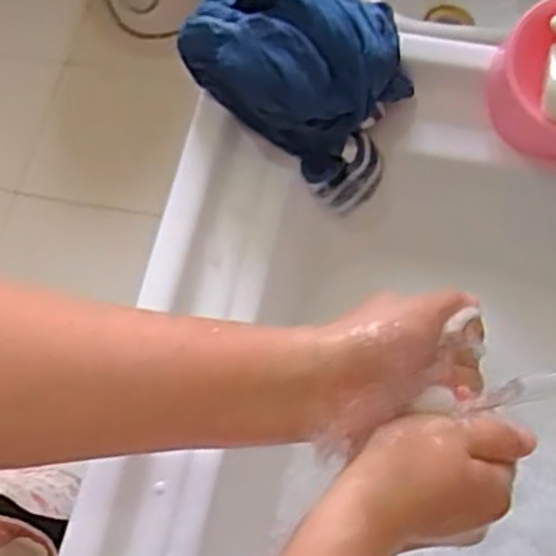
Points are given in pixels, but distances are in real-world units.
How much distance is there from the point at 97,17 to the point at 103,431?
152.0 cm

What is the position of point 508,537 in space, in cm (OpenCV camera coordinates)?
(16.6, 18.6, 55.2)

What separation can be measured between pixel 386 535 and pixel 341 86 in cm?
31.3

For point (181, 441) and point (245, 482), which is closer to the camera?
point (181, 441)

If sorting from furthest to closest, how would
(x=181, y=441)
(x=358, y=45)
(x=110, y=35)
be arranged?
(x=110, y=35)
(x=358, y=45)
(x=181, y=441)

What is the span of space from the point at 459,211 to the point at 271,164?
0.15 metres

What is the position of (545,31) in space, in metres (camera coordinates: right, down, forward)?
(0.191, -0.176, 0.557)

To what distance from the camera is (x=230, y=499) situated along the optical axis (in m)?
0.57

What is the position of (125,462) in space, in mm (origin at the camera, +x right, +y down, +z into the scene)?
(-95, 116, 495)

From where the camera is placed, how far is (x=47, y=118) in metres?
1.72

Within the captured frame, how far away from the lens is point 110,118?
5.559ft

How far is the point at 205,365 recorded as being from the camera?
1.178 ft

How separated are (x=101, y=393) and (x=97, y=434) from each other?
0.02 metres

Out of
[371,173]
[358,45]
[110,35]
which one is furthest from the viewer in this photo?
[110,35]

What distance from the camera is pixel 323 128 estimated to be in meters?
0.56

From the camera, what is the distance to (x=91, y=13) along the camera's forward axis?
1.70 m

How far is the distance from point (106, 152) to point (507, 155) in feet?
4.08

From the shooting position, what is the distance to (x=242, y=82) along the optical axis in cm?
53.9

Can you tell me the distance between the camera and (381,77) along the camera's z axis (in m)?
0.56

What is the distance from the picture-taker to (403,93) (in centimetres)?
59.1

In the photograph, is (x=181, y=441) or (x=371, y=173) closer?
(x=181, y=441)

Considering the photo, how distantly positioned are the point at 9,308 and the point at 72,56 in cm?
146.5

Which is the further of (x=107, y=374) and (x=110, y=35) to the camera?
(x=110, y=35)
